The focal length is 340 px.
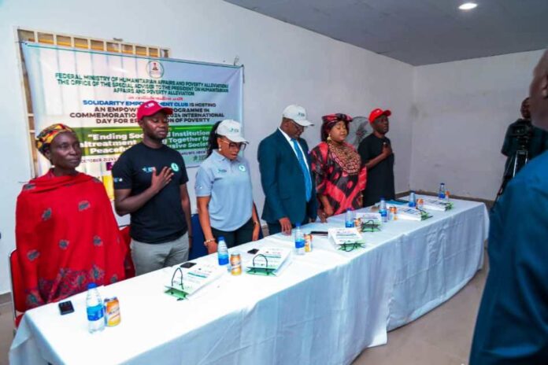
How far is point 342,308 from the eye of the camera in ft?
5.31

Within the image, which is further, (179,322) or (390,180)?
(390,180)

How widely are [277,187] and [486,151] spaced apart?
5194mm

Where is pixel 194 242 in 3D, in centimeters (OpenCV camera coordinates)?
(-49, 37, 212)

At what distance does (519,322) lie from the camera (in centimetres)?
54

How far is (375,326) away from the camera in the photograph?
6.33 ft

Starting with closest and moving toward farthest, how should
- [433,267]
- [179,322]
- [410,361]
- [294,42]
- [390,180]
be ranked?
[179,322]
[410,361]
[433,267]
[390,180]
[294,42]

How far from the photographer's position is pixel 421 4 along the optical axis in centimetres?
335

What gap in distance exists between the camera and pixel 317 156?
2.47 metres

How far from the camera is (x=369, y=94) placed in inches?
214

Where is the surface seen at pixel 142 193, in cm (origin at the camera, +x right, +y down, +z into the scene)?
(-65, 6, 169)

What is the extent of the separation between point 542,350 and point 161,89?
3.00m

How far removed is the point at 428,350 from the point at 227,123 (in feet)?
5.67

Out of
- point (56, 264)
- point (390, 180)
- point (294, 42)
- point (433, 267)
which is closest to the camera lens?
point (56, 264)

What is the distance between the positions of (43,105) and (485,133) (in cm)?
621

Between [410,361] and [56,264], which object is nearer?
[56,264]

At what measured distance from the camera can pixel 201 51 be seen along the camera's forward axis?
3227 millimetres

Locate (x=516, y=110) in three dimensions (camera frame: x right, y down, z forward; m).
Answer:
(3.82, -1.13, 5.38)

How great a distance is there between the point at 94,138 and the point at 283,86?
217 centimetres

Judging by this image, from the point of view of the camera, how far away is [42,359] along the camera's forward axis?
114 cm

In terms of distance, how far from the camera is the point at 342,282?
1603 mm

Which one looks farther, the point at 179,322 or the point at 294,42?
the point at 294,42

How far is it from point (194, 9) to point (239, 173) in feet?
6.51
